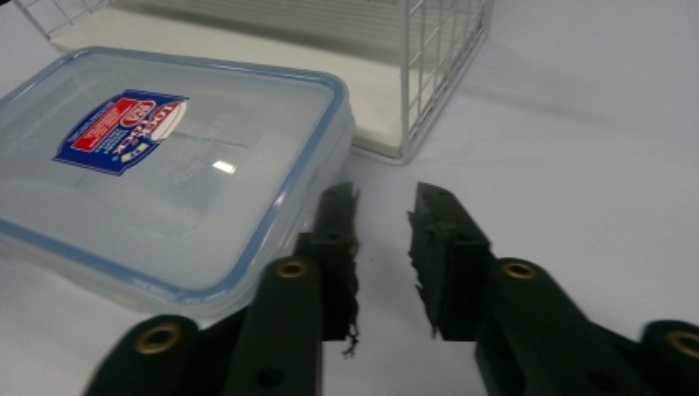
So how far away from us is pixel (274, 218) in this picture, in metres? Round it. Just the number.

0.11

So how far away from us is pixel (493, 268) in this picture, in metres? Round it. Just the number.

0.07

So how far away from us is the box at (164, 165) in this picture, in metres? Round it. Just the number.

0.16

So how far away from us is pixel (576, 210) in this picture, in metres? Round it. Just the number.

0.19

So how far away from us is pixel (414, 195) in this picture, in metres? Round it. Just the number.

0.21

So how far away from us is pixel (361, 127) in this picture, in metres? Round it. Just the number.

0.23

